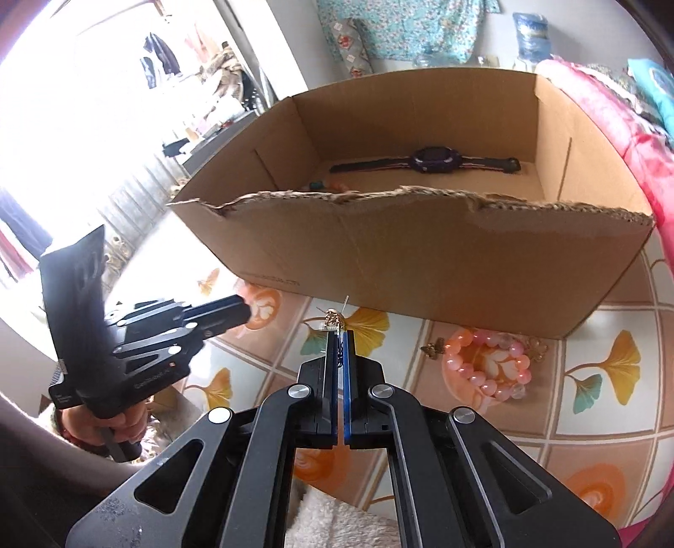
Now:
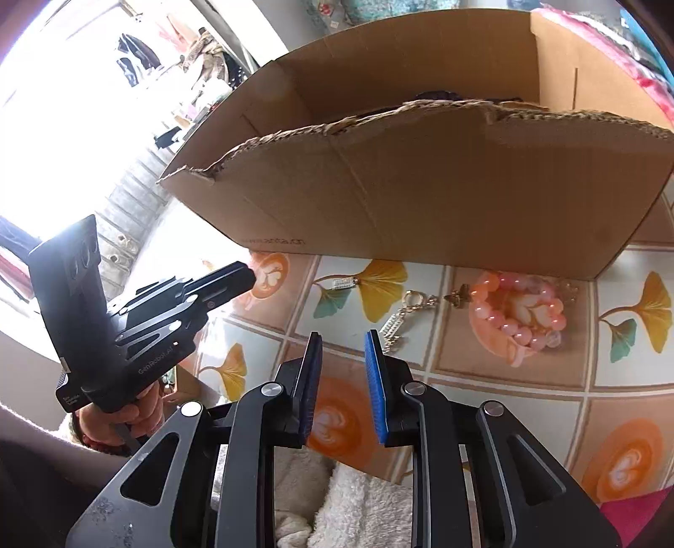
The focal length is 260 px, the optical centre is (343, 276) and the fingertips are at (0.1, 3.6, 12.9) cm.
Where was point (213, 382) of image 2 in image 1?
[198, 400]
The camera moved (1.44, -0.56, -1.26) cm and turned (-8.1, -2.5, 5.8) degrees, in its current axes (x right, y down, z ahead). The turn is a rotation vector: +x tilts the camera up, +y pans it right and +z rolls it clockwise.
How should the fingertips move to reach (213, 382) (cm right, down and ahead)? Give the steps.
In image 1: (198, 400)
Lens distortion: too large to triangulate
Estimated depth ~ 21.4 cm
Right of the camera ~ -12.6 cm
Down from the camera ~ 10.2 cm
From the fingertips = (right, down, depth) - fingertips = (-12.6, 10.2, 21.4) - (0.1, 3.6, 12.9) = (-12.7, 6.6, 8.5) cm
Between the fingers? no
